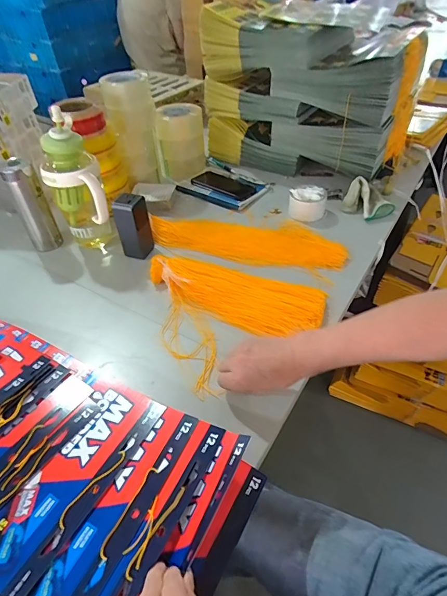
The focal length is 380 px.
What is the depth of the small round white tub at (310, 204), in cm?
83.0
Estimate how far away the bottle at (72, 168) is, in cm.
73.4
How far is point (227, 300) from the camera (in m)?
0.66
